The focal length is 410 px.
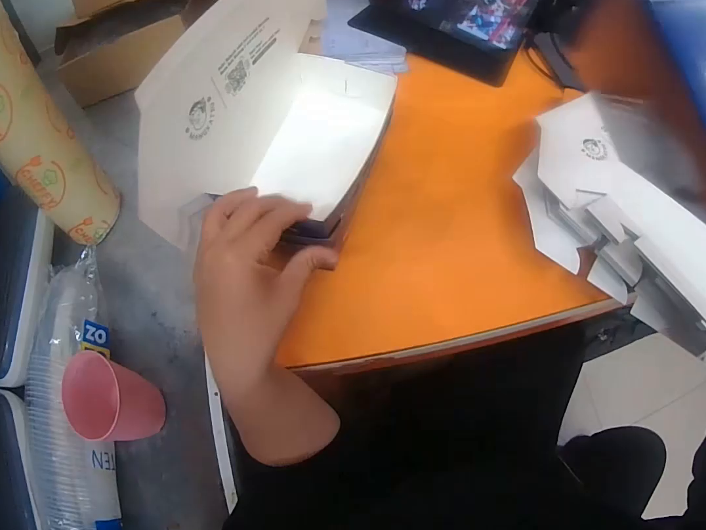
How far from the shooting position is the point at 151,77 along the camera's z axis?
235 millimetres

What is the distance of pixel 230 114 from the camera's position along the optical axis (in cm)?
33.3

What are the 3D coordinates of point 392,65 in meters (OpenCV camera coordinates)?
(0.046, -0.280, 0.522)

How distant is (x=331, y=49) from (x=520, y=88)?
11.01 inches

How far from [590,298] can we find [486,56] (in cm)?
39.3

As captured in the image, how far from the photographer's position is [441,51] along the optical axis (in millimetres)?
550

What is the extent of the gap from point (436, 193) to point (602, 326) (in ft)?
2.767

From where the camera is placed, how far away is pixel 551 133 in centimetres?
39.3

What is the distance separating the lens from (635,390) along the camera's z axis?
3.241 ft

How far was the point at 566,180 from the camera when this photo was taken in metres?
0.371

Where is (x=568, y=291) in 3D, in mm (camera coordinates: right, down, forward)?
(222, 33, 382)

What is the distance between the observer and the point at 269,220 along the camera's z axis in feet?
0.946

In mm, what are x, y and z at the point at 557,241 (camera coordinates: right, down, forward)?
(199, -20, 361)

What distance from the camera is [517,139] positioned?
471 mm

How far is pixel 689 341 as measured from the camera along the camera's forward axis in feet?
1.007
